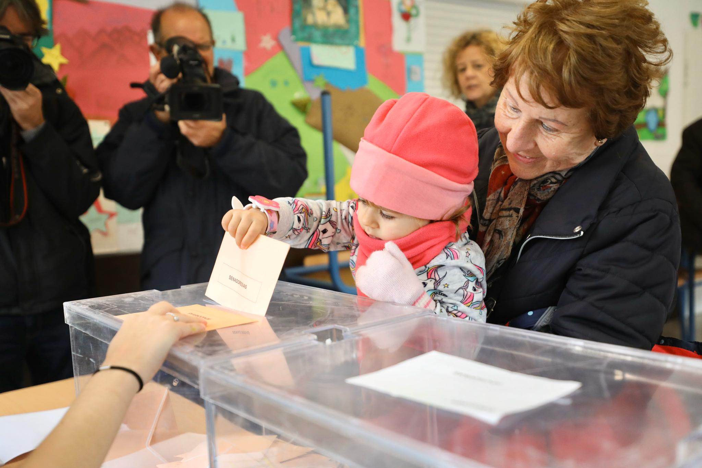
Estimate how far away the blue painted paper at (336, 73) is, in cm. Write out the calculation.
Edges: (302, 66), (366, 68)
True span ≈ 34.0 cm
Span in the image = √((366 − 302)² + (68 − 66)²) = 64 px
Focal length ≈ 580 px
Depth = focal length × true span / span in the image = 580 × 34.0 / 64 = 308.1 cm
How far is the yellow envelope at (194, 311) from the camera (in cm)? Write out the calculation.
Edges: (117, 316), (258, 320)
True span ≈ 21.0 cm
Span in the image = √((258 − 117)² + (320 − 316)²) = 141 px
Depth = focal length × true span / span in the image = 580 × 21.0 / 141 = 86.4 cm
